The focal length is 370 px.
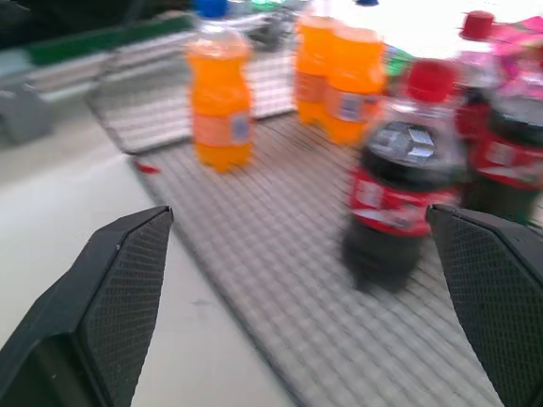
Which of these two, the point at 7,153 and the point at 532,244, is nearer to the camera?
the point at 532,244

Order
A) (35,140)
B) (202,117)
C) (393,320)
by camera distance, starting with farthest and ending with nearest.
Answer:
(35,140) → (202,117) → (393,320)

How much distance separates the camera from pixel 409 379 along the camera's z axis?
21.6cm

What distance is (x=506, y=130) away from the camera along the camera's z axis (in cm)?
24.6

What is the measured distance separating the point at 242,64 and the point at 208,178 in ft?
0.370

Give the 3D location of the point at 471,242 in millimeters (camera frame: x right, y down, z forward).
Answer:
(44, 8, 81)

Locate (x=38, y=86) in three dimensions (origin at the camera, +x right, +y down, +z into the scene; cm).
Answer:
(-25.4, -12.8, 39.6)

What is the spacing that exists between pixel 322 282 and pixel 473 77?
0.189 metres

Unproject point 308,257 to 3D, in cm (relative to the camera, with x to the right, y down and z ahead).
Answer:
(2.9, 4.1, 28.7)

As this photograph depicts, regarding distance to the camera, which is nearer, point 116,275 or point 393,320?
point 116,275

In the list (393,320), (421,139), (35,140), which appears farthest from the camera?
(35,140)

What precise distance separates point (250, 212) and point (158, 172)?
111mm

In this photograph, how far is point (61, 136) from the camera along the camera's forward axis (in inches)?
16.62

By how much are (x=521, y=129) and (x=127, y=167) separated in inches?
13.24

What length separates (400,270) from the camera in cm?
24.2

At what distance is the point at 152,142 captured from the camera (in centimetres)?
41.1

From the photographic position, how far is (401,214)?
0.212 m

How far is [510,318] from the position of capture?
6.9cm

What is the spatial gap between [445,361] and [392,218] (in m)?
0.094

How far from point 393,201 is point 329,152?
20.3 cm

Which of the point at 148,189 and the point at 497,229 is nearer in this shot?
the point at 497,229

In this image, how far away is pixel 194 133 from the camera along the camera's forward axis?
0.355 m

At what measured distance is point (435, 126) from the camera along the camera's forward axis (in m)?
0.192
